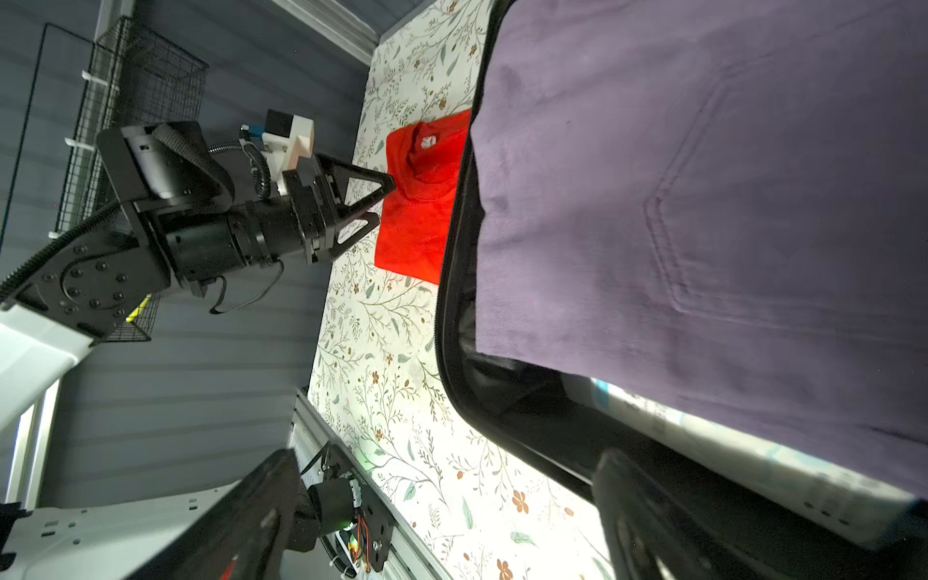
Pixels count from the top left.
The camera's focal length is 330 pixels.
If we only count the gripper's forward direction, how far is the red shirt at (427,146) from the fingertips? Answer in a sentence.
The remaining forward travel before the fingers are even with the red shirt at (427,146) is 40.5 centimeters.

Is the gripper to the left of the purple garment at (701,141) in the image? Write 1 for yes and 0 for no.
1

What forward advance puts the fingertips level with the purple garment at (701,141)? Answer in a sentence.
Looking down the gripper's axis, the fingertips are behind the purple garment at (701,141) by 12.5 centimeters.

From the gripper's perspective, how far above or below its aim is the red shirt at (427,146)? Answer in a sentence.
Aligning the fingers with the red shirt at (427,146), as seen in the wrist camera, takes a vertical move of 4.4 centimeters up.

From the wrist camera view, is the red shirt at (427,146) on the gripper's left side? Write 1 for yes and 0 for no.
1

Robot, how far up or down in your own frame do you need to shift to line up with the purple garment at (701,141)? Answer in a sentence.
Looking through the wrist camera, the vertical separation between the gripper's forward line and the purple garment at (701,141) is 7.2 centimeters up.

